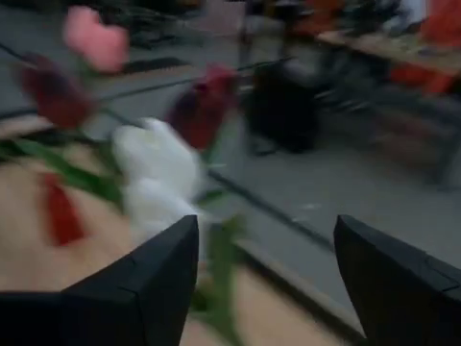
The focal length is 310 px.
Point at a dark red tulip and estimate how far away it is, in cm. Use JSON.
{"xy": [55, 90], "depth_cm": 18.8}
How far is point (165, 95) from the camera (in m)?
3.06
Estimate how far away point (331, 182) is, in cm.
228.1
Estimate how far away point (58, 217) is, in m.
0.46
